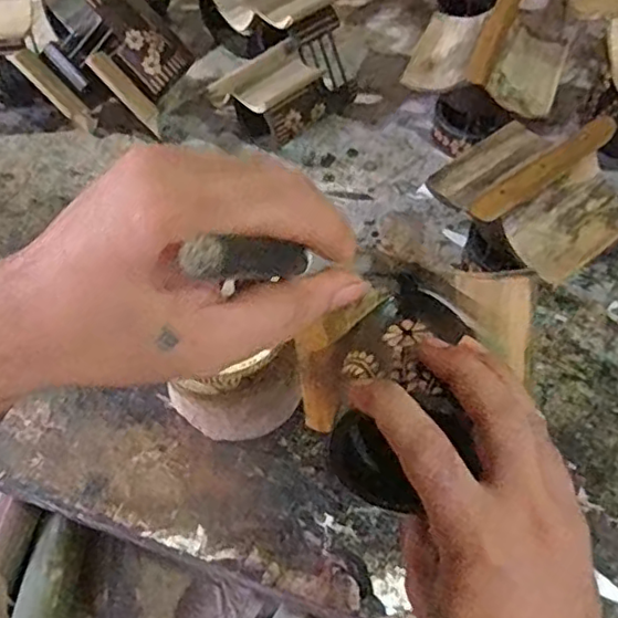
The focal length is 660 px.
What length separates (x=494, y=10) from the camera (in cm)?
56.5

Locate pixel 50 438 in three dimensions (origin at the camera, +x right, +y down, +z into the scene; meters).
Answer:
(-0.197, 0.098, 0.496)

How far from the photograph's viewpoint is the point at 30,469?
0.480 metres

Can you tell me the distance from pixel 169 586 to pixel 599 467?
662mm

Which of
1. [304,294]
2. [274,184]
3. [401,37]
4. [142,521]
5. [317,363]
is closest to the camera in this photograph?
[274,184]

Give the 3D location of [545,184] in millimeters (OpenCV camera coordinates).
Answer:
(163, -87, 469)

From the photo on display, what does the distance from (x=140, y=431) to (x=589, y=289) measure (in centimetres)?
37.7

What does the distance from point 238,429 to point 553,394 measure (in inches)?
9.37

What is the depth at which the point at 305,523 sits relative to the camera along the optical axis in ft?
1.513

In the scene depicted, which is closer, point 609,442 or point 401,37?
point 609,442

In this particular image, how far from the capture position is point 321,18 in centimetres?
60.4

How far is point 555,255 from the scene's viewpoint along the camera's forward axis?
0.470 meters

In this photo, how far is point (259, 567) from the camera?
1.456ft

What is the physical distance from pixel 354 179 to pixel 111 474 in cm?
34.2

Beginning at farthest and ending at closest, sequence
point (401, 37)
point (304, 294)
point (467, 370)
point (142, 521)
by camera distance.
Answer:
point (401, 37) → point (142, 521) → point (467, 370) → point (304, 294)

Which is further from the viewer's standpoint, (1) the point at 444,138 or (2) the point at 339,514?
(1) the point at 444,138

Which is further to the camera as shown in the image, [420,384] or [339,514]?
[339,514]

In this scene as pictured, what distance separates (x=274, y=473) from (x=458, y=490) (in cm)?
24.3

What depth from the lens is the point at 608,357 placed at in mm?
525

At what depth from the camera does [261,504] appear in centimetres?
46.9

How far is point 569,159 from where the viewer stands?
472 millimetres

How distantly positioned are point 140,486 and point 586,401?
33.4 centimetres

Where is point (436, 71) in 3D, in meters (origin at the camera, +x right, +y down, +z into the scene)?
(0.108, -0.203, 0.570)
